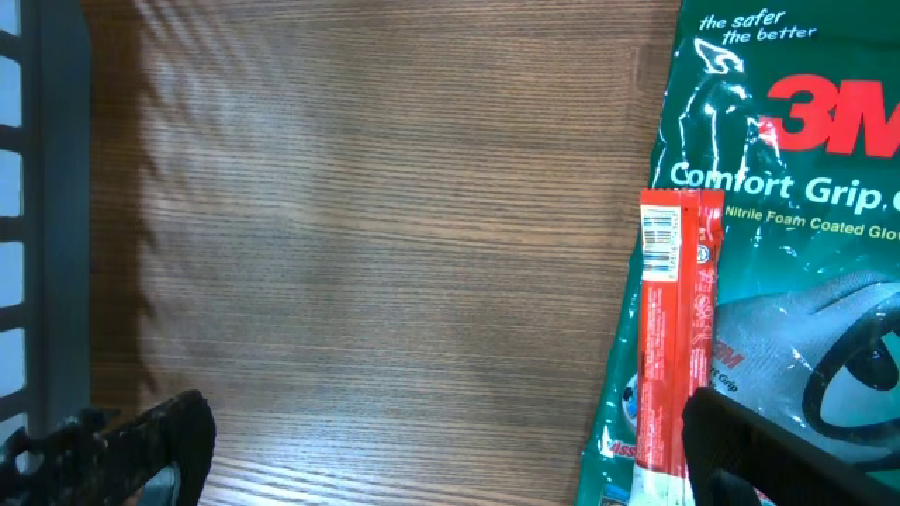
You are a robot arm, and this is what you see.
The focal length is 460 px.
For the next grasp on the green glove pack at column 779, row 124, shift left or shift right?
right
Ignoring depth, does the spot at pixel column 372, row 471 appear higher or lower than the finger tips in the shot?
Lower
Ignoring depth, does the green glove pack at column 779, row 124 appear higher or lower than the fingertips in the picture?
Higher
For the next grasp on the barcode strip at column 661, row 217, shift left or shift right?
right
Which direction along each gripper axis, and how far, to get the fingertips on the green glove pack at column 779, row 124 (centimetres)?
right by 13.3, up by 3.9, forward by 11.5
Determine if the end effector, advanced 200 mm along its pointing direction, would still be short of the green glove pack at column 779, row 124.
No
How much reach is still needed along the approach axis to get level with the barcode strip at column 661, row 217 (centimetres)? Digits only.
11.0
